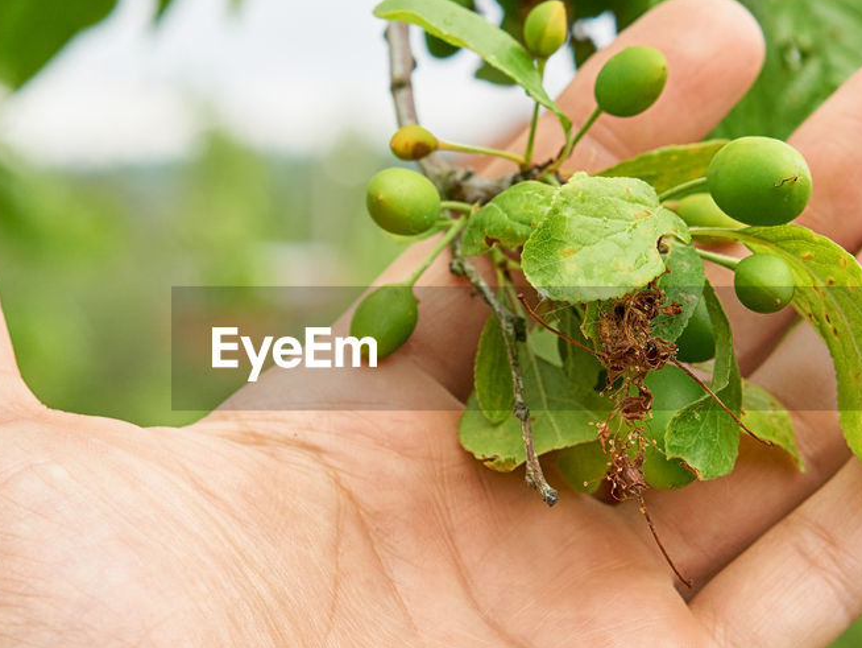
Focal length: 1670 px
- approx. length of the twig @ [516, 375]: 3.1 cm.
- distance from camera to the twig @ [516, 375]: 19.6 cm.
